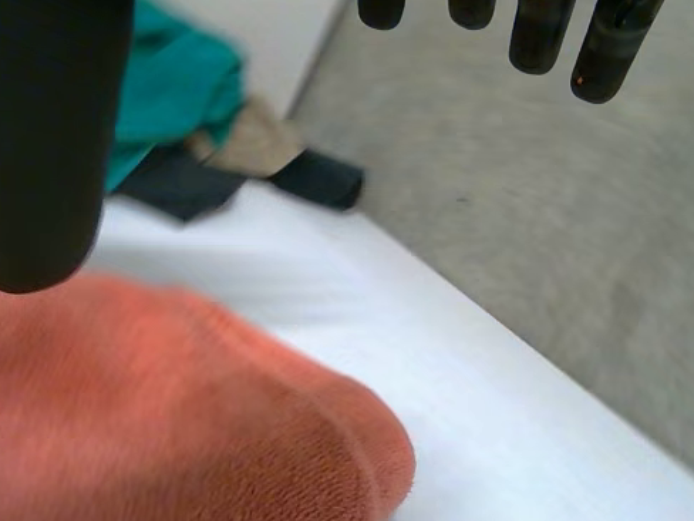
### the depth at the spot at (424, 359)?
around 489 mm

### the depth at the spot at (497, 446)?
around 416 mm

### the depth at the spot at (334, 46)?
around 895 mm

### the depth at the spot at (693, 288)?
around 568 mm

